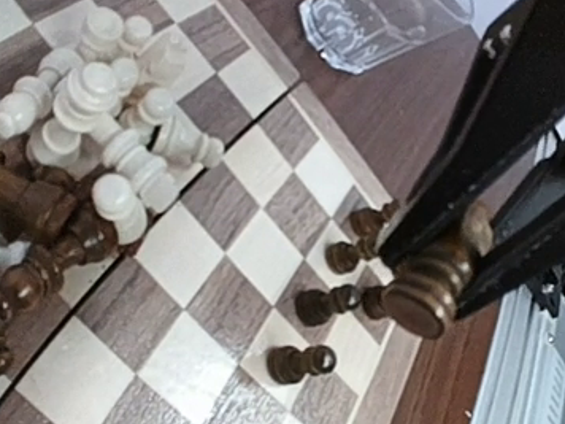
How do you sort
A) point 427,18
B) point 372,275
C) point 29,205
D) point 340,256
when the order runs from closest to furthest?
point 29,205
point 340,256
point 372,275
point 427,18

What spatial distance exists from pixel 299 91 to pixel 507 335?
0.860 ft

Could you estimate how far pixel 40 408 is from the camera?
0.14 meters

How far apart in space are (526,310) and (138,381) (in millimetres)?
373

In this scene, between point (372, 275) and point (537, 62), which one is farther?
point (372, 275)

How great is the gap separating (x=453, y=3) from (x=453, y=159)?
0.26m

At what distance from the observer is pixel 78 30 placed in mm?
196

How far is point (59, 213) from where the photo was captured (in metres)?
0.14

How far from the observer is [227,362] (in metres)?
0.19

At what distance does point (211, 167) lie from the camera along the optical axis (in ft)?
0.67

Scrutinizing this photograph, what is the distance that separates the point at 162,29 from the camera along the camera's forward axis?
225mm

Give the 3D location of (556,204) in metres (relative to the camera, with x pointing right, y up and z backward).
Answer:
(0.061, 0.003, -0.110)

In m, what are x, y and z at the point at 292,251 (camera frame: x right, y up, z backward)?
(0.005, -0.017, -0.233)

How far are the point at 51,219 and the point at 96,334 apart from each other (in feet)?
0.14

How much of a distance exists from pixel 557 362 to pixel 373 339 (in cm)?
29.1

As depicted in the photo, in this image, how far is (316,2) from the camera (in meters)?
0.33

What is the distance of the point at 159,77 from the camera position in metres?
0.18

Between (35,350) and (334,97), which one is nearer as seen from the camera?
(35,350)

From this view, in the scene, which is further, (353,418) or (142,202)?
(353,418)

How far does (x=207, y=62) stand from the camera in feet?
0.78

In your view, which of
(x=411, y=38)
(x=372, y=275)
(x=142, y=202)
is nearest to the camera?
(x=142, y=202)

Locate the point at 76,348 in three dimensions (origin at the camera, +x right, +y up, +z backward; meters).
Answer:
(-0.066, -0.041, -0.157)
